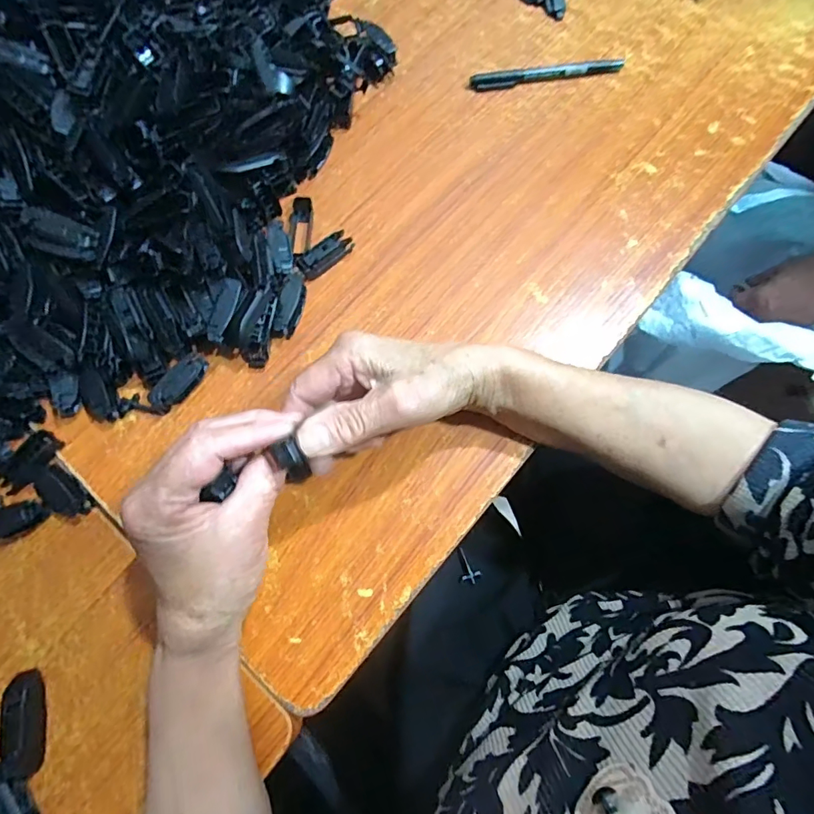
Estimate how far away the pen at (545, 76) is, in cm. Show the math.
Opposite edges: (468, 84), (623, 67)
Physical size across the line of sight ≈ 14.1 cm
Size in the image = √((623 − 468)² + (84 − 67)²) = 156 px
Focal length ≈ 470 px
Distance from the camera = focal length × physical size ÷ size in the image = 470 × 14.1 ÷ 156 = 42.5 cm
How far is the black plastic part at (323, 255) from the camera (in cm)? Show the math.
Opposite edges: (298, 270), (352, 240)
Physical size across the line of sight ≈ 5.0 cm
Size in the image = √((352 − 298)² + (270 − 240)²) = 62 px
Distance from the camera = focal length × physical size ÷ size in the image = 470 × 5.0 ÷ 62 = 37.9 cm
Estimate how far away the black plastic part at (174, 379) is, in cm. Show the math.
Opposite edges: (202, 356), (154, 408)
Physical size across the line of sight ≈ 5.3 cm
Size in the image = √((202 − 154)² + (408 − 356)²) = 71 px
Distance from the camera = focal length × physical size ÷ size in the image = 470 × 5.3 ÷ 71 = 35.1 cm
